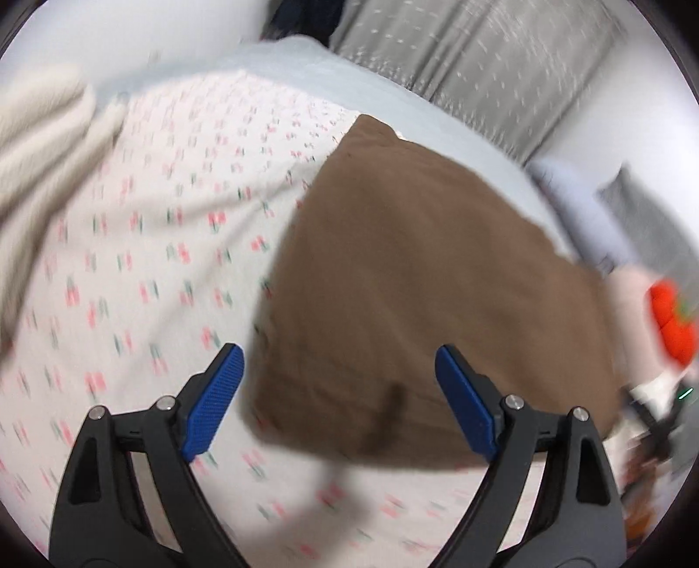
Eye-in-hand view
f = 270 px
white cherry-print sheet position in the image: (144, 245)
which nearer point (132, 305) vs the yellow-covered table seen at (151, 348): not in this picture
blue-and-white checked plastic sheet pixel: no blue-and-white checked plastic sheet in this image
